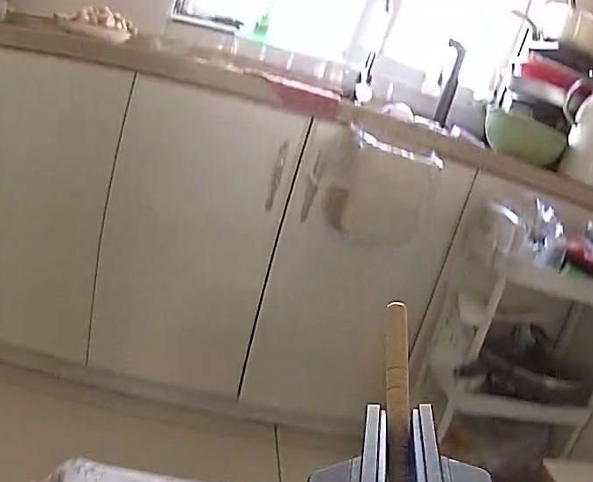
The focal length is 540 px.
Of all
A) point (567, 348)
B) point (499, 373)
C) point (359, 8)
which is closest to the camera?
point (499, 373)

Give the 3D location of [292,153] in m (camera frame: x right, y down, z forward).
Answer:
(-0.011, -0.174, 1.076)

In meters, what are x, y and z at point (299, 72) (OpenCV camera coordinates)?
(-0.003, -0.482, 1.507)

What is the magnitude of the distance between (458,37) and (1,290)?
4.886 feet

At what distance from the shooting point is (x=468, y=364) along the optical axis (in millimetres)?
903

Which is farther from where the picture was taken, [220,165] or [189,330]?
[189,330]

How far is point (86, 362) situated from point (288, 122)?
71.2 centimetres

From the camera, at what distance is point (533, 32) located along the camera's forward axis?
1.43m

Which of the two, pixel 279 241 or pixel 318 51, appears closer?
pixel 279 241

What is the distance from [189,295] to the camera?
3.786ft

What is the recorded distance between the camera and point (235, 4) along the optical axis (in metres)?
1.53

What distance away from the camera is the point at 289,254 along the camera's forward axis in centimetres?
113.4

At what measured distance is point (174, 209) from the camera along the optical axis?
1.10 metres

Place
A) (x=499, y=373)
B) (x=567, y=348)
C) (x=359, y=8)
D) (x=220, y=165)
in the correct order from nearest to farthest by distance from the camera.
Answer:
(x=499, y=373), (x=220, y=165), (x=567, y=348), (x=359, y=8)

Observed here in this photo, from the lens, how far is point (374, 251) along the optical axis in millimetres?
1140

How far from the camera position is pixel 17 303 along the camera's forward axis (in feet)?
3.71

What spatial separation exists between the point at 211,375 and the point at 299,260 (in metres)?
0.34

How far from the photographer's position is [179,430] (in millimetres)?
1174

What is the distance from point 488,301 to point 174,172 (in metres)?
0.66

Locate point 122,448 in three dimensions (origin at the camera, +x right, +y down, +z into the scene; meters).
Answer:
(-0.388, 0.431, 1.063)

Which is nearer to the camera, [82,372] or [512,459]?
[512,459]

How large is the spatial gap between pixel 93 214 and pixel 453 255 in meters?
0.78

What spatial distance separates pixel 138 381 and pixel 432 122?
1.05m
